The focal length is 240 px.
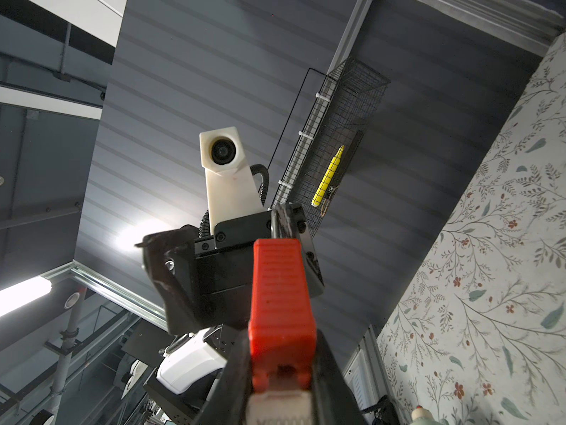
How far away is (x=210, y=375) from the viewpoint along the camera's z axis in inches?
16.73

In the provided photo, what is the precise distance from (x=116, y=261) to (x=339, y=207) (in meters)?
0.700

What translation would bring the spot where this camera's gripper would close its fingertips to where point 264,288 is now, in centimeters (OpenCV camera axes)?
(-0.5, -2.4, -1.3)

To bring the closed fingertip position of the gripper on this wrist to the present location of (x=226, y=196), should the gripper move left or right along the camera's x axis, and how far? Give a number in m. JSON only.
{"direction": "left", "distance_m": 0.045}

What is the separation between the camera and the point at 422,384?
416 mm

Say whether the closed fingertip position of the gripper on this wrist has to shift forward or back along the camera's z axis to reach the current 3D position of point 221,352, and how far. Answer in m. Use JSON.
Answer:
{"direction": "forward", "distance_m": 0.195}

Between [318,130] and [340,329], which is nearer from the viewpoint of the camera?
[318,130]

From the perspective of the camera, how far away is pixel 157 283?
0.356 ft

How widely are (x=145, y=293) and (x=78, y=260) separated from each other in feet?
0.808

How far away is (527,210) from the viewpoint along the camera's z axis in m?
0.360

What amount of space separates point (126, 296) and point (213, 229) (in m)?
0.754

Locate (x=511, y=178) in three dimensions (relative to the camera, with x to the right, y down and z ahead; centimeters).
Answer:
(39.8, -5.5, 41.3)

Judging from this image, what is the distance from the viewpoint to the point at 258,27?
563 millimetres

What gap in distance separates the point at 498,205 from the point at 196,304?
510 mm

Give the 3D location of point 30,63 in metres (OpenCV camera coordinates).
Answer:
(-1.847, -1.026, 1.723)

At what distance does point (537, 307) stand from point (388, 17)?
57.8 centimetres

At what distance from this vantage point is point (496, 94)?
0.528 metres

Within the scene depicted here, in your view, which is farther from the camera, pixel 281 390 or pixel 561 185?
pixel 561 185

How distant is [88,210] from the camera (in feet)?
2.389

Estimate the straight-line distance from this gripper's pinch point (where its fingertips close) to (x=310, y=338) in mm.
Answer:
31

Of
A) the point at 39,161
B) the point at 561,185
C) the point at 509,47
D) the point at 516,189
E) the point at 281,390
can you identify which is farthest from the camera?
the point at 39,161

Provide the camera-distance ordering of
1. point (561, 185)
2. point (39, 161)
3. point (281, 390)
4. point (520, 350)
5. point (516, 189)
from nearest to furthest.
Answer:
point (281, 390) < point (520, 350) < point (561, 185) < point (516, 189) < point (39, 161)

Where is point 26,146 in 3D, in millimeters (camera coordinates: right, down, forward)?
(-2221, -539, 2045)

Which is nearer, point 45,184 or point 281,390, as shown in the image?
point 281,390

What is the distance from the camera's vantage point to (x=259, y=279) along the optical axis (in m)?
0.086

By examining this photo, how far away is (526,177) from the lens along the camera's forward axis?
1.258 feet

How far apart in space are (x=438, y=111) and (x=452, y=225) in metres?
0.250
